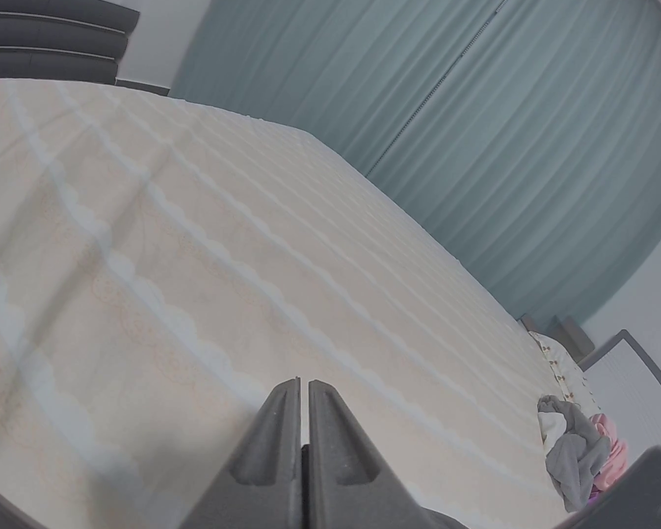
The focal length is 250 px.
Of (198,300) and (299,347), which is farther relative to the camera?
(299,347)

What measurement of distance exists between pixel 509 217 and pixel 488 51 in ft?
2.867

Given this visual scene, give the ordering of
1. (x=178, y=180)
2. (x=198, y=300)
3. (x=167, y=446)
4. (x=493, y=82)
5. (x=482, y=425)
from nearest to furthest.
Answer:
(x=167, y=446)
(x=198, y=300)
(x=178, y=180)
(x=482, y=425)
(x=493, y=82)

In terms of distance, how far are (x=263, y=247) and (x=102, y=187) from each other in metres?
0.158

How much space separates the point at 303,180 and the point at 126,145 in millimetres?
328

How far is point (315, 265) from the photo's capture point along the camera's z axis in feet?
0.934

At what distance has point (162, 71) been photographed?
1367 millimetres

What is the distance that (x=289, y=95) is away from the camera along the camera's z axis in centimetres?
130.8

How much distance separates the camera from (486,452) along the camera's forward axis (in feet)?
0.757

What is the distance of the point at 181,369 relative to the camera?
0.119 meters

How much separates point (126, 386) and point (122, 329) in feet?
0.106

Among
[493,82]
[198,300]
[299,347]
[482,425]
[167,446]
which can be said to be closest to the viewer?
[167,446]

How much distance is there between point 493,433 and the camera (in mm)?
269

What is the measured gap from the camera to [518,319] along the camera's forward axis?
1.421m

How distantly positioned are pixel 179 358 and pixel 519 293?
1743 millimetres

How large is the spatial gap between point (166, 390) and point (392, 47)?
1.608 meters

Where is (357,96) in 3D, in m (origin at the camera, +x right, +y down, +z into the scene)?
(0.163, -0.900, 1.216)

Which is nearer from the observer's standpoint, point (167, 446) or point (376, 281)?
point (167, 446)

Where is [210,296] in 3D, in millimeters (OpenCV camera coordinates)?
(-84, 23, 166)

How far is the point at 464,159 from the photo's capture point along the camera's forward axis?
1184 millimetres

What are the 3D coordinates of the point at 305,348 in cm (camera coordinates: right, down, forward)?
(-1.8, 6.4, 18.9)

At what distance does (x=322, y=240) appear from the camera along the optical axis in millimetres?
343

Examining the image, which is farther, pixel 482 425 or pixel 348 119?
pixel 348 119
